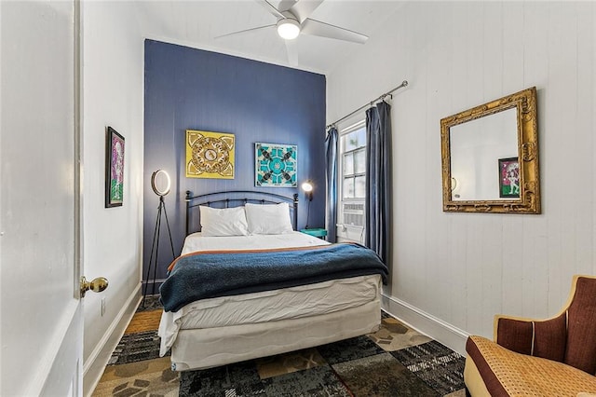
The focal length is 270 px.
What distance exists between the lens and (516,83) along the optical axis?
187 centimetres

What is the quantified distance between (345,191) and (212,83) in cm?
247

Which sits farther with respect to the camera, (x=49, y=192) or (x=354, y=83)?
(x=354, y=83)

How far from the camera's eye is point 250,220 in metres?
3.66

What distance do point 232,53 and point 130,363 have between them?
3.86 metres

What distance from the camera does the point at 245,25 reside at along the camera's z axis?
10.9ft

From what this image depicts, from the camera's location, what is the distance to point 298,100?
4383mm

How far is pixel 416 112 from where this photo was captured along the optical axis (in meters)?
2.69

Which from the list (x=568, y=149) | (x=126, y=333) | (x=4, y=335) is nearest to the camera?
(x=4, y=335)

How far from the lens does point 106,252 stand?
216 centimetres

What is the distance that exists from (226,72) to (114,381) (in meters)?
3.73

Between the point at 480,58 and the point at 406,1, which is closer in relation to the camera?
the point at 480,58

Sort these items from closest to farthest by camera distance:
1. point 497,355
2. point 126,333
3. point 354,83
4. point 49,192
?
point 49,192 < point 497,355 < point 126,333 < point 354,83

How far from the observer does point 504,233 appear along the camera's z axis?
6.35 ft

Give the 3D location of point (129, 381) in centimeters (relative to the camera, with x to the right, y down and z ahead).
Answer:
(-112, 122, 183)

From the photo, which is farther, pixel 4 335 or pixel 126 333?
pixel 126 333

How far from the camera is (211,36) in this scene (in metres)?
3.60

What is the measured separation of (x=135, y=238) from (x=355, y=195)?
2841 mm

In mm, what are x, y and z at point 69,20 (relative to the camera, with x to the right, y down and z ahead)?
(-578, -449, 694)

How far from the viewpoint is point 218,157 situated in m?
3.90

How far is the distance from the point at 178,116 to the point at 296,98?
70.7 inches

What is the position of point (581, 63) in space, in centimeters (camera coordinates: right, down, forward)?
(161, -76, 155)

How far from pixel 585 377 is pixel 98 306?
2.83m
